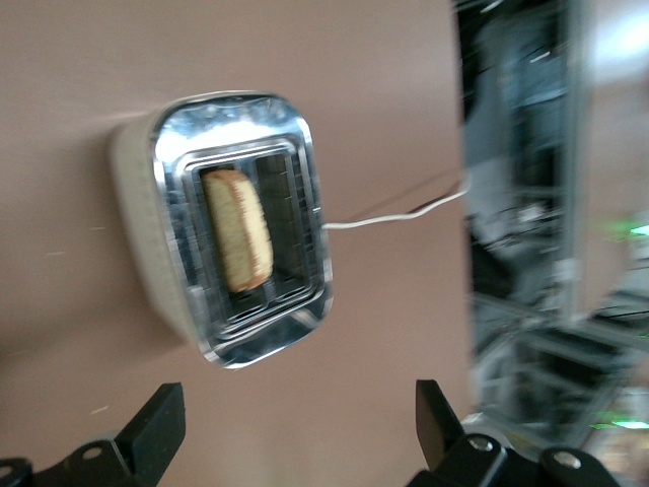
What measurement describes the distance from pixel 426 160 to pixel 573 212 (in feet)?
2.700

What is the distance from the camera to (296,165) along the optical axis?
370 mm

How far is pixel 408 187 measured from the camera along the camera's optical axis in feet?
2.375

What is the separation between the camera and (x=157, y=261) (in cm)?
36.5

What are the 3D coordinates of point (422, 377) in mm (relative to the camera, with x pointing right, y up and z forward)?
(209, -292, 859)

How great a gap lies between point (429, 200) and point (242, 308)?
51.3 centimetres

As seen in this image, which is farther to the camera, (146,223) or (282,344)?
(282,344)

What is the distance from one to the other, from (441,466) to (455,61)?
2.625ft

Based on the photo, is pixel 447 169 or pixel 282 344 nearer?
pixel 282 344

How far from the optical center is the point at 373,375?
0.757 meters

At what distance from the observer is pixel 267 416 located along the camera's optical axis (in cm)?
61.7

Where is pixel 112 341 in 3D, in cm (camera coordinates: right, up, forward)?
(-25.3, -11.3, 45.9)

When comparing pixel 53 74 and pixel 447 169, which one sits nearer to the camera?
pixel 53 74

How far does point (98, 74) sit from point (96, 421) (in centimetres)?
39.4

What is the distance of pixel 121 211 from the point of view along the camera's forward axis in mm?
441

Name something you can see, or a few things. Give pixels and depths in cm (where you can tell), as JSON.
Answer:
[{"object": "bread", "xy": [238, 242], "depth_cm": 32.1}, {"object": "toaster", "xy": [143, 242]}]

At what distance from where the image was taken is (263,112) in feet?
1.106

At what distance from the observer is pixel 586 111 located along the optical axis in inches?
46.63
